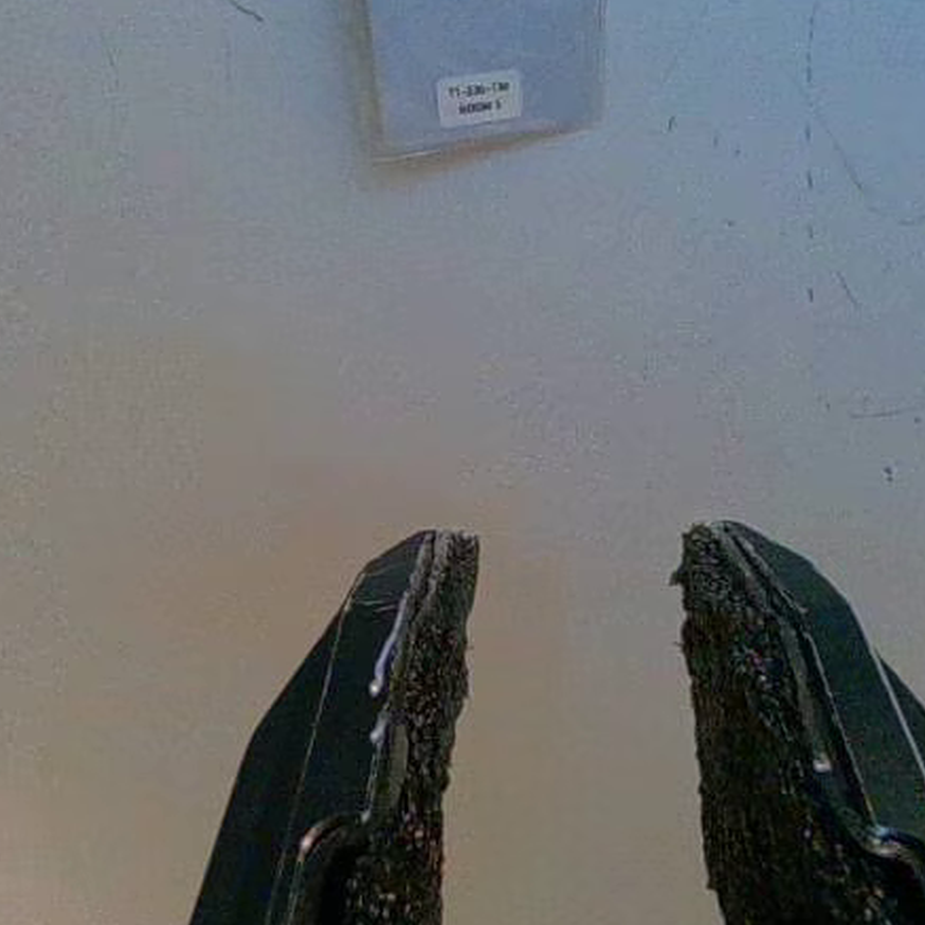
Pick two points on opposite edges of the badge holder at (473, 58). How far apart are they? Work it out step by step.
Physical span ≈ 5.6 cm
Edge pixels: (354, 58), (604, 58)
Span in the image = 604 - 354 = 250 px
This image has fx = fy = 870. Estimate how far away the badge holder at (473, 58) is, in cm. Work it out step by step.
Distance = focal length · physical span / span in the image = 870 · 5.6 / 250 = 19.5 cm
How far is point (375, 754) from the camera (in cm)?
7.2
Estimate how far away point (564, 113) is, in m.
0.20
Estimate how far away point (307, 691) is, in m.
0.08
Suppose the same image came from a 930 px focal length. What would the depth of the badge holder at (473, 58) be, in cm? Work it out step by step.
Distance = focal length · physical span / span in the image = 930 · 5.6 / 250 = 20.8 cm
